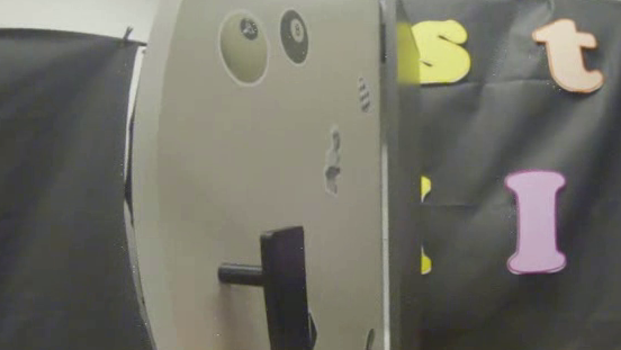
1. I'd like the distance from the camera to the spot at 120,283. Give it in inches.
That's 48.8 in.
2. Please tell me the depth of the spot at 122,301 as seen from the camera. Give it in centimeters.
Somewhere near 122.2 cm.
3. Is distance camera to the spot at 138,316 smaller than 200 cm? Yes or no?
Yes.
